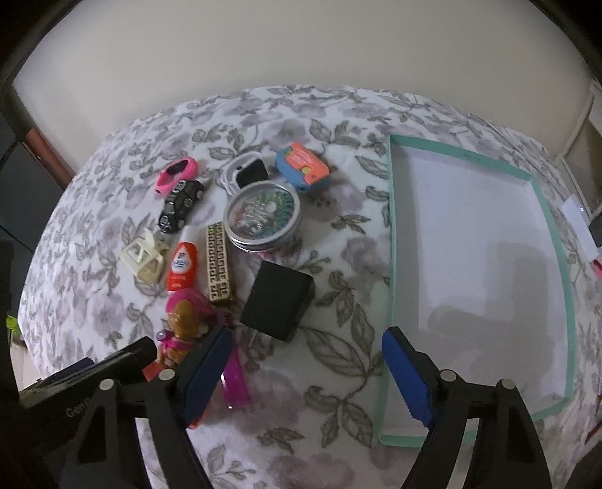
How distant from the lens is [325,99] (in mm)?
319

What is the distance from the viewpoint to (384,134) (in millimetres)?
263

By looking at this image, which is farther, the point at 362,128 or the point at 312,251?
the point at 362,128

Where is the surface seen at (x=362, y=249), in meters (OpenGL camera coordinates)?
(0.051, 0.014, -0.201)

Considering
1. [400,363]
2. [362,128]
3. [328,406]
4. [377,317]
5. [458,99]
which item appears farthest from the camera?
[458,99]

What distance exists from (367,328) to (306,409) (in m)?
0.080

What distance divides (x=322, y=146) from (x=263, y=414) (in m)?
0.293

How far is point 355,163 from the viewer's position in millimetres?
246

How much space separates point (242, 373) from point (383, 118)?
368 millimetres

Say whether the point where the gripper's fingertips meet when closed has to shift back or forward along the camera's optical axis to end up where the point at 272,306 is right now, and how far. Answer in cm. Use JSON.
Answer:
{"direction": "forward", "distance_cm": 3.2}

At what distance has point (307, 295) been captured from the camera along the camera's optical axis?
168 millimetres

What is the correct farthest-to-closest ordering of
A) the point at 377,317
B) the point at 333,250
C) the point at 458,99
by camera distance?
1. the point at 458,99
2. the point at 333,250
3. the point at 377,317

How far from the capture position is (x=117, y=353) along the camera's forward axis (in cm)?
9.4

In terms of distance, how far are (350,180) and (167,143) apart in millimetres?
345

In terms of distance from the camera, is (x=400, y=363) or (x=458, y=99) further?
(x=458, y=99)

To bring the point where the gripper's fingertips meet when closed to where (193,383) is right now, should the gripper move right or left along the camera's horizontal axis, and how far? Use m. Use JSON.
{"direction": "left", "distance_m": 0.040}

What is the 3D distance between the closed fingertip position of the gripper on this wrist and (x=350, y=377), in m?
0.067

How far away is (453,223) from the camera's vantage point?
0.654 ft

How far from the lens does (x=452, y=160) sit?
0.225 meters

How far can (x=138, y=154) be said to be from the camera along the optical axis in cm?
34.1

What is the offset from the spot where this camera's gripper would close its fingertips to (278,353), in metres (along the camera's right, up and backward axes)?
(-0.022, -0.033, -0.044)

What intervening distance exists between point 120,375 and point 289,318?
0.116 m

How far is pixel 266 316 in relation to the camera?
160 mm

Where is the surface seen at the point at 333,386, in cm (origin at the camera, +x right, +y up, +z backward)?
(2.1, -9.2, -15.8)

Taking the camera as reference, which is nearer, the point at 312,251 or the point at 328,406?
the point at 328,406

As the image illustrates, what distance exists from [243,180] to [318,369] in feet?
0.639

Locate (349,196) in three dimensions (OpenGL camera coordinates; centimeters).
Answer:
(4.5, 7.0, -22.7)
